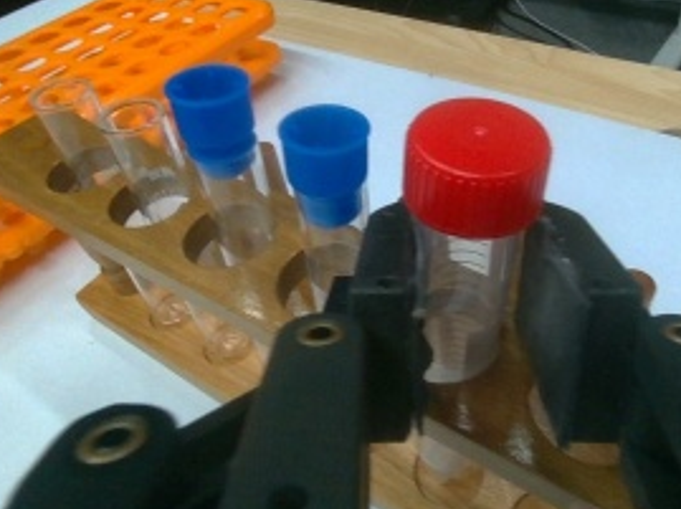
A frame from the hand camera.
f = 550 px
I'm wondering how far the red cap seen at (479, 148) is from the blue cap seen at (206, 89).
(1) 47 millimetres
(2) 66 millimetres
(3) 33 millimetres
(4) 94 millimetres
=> (2)
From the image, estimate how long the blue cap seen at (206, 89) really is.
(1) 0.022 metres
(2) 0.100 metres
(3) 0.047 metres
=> (1)
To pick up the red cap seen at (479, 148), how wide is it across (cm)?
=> 1.6 centimetres
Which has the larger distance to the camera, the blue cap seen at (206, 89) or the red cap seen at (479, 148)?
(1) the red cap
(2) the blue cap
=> (2)
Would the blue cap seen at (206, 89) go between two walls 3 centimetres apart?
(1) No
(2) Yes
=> (2)
